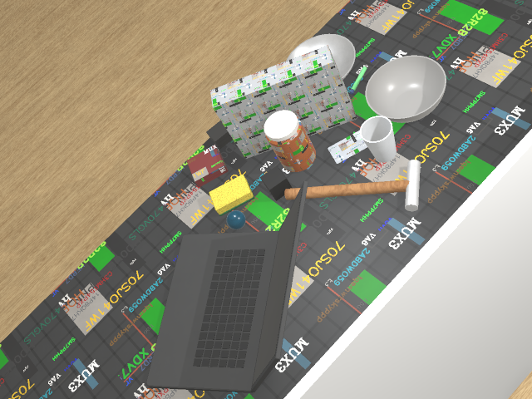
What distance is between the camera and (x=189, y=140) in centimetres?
277.5

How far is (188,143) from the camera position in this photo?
276.8 cm

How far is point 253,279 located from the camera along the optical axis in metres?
1.570

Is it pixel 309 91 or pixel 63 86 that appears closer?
pixel 309 91

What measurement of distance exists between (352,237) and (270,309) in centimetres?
24.2

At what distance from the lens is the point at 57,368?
1644mm

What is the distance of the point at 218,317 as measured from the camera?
155.2 cm

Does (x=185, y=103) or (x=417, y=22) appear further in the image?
(x=185, y=103)

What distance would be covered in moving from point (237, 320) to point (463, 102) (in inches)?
26.61

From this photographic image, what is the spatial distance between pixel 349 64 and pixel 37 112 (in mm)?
1809

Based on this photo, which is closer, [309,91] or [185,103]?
[309,91]

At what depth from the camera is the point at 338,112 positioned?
1.694m

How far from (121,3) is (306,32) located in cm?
99.1

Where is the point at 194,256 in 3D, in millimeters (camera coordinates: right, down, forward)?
(-158, 125, 1660)

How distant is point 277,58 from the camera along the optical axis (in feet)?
9.321

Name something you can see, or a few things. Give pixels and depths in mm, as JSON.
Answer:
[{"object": "card", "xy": [347, 147], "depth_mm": 1685}, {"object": "jar", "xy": [289, 140], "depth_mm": 1605}]

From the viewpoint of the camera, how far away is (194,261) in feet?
5.420

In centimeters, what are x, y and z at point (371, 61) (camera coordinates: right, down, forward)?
(25.3, -32.8, 179.9)
